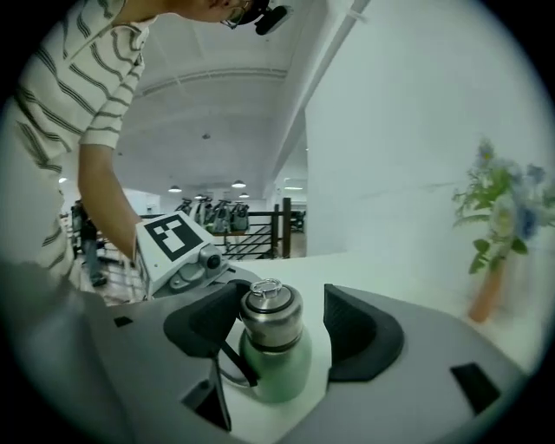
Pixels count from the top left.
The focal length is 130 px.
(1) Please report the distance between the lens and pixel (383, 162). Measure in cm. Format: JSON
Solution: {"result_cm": 42.3}
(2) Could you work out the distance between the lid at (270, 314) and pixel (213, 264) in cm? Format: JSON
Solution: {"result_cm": 9.8}
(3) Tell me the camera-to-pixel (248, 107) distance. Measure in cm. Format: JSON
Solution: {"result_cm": 259.3}
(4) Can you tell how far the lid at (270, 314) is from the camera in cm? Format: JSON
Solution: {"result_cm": 5.9}
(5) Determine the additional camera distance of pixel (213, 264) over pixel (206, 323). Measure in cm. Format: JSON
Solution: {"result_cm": 8.9}
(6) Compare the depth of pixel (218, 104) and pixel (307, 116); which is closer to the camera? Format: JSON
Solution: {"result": "pixel (307, 116)"}
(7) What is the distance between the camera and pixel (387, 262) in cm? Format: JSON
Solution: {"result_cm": 41.6}
